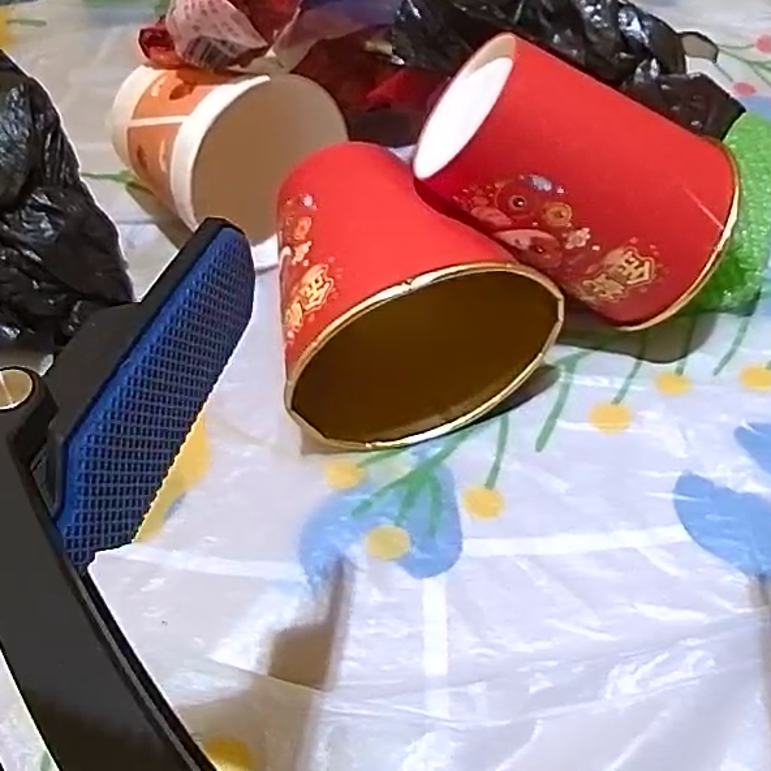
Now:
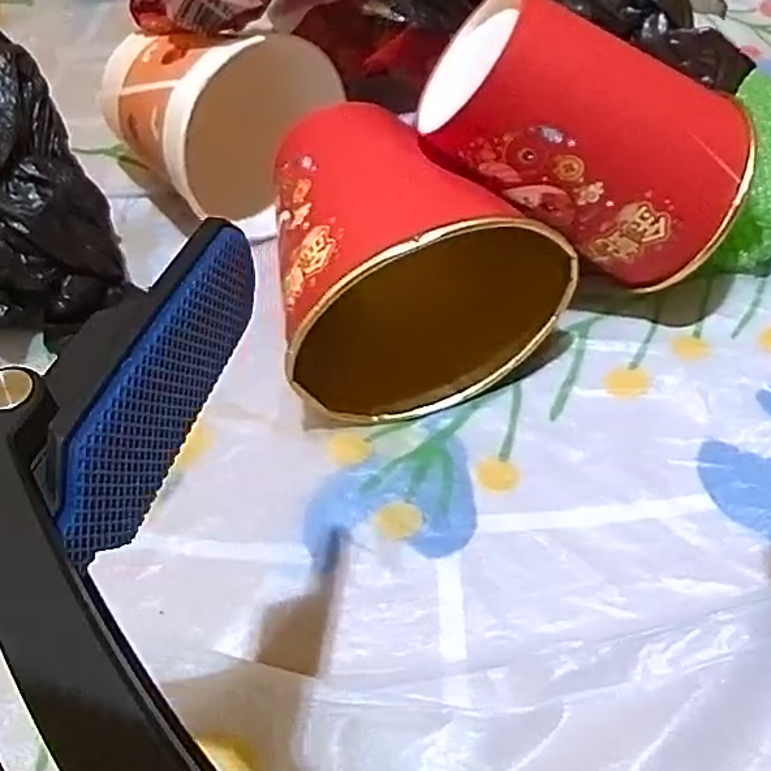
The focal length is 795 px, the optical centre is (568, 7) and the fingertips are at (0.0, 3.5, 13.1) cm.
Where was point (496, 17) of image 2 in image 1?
[491, 66]
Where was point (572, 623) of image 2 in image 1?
[549, 643]
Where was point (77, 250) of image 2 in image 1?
[88, 277]
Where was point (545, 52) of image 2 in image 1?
[535, 103]
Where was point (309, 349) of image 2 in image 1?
[307, 381]
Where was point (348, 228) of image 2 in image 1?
[346, 268]
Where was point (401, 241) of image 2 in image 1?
[396, 283]
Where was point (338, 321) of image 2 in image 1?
[335, 355]
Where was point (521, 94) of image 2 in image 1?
[512, 144]
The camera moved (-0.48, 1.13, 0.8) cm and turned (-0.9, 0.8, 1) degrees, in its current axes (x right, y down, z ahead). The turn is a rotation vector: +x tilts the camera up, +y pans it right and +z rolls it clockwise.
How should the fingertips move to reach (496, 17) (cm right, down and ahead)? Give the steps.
In image 1: (491, 66)
Lens distortion: small
With the camera's turn undone = (491, 66) rotated by (0.9, -0.8, -1) degrees = (481, 55)
Shift in y = 55 − 17 = 38 px
Pixels from centre = 55 − 7 = 48 px
Depth = (focal length × move down − pixels from centre × move ahead) ÷ shift = (795 × 1.13 − 48 × 0.8) ÷ 38 = (898.35 − 38.4) ÷ 38 = 859.95 ÷ 38 = 22.6 cm
Right of the camera = (x − centre x) × depth ÷ focal length = (496 − 568) × 22.6 ÷ 795 = -2.0 cm
Down from the camera = (y − centre y) × depth ÷ focal length = (17 − 7) × 22.6 ÷ 795 = 0.3 cm
From the fingertips = (right, down, depth) − fingertips = (-2.0, 0.3, 22.6) − (0.0, 3.5, 13.1) = (-2.0, -3.2, 9.5) cm
Is that point where the fingertips would close? no
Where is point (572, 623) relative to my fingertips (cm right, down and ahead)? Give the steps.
In image 1: (549, 643)
Lens distortion: too large to triangulate
Depth ≈ 14.0 cm
Right of the camera ≈ 0.1 cm
Down from the camera ≈ 14.0 cm
From the fingertips = (right, down, depth) − fingertips = (0.1, 14.0, 14.0) − (0.0, 3.5, 13.1) = (0.1, 10.5, 0.9) cm
Is that point where the fingertips would close? no
